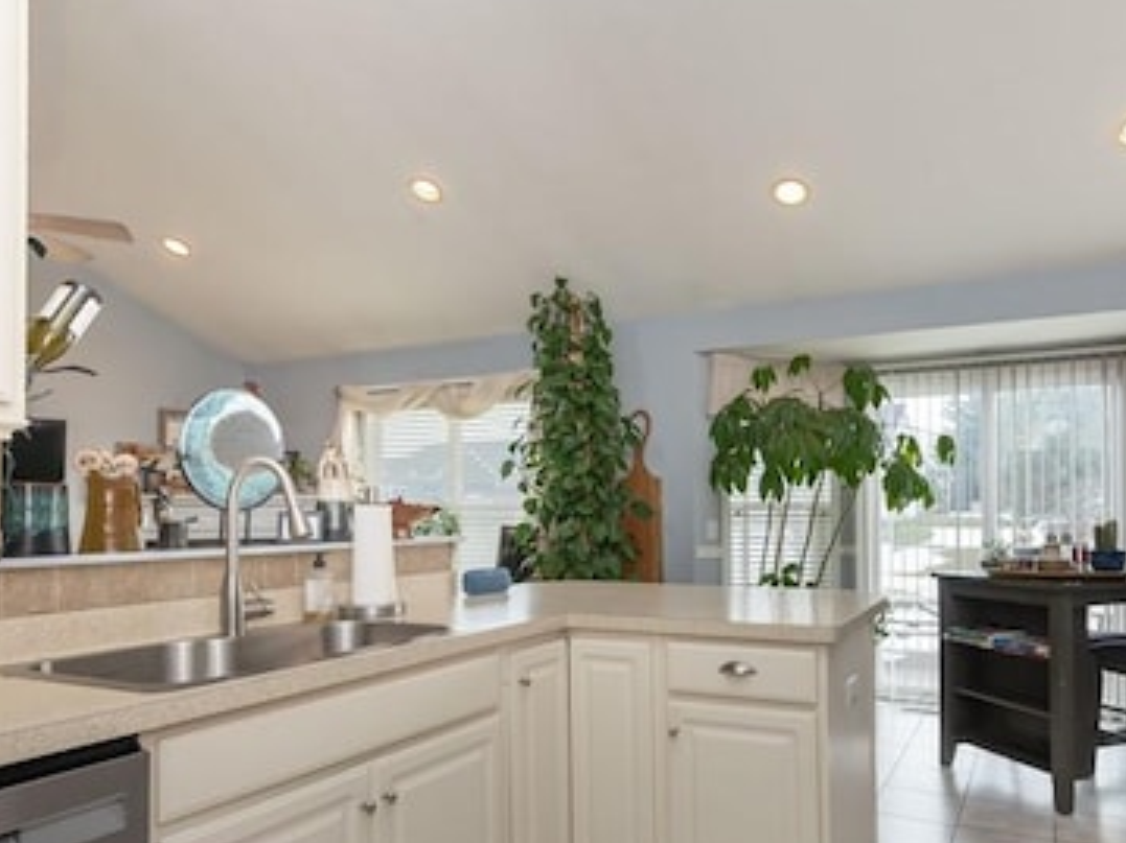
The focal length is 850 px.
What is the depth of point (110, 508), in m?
1.886
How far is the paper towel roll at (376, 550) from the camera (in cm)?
215.4
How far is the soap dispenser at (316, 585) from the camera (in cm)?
216.2
